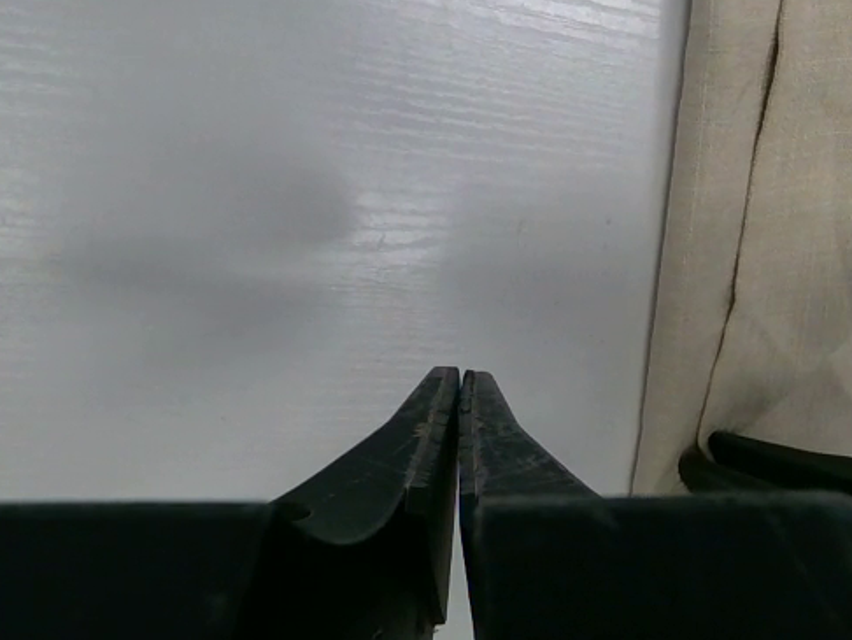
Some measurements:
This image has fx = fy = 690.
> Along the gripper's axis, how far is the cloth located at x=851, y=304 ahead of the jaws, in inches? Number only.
3.7
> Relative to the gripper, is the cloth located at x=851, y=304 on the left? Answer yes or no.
No
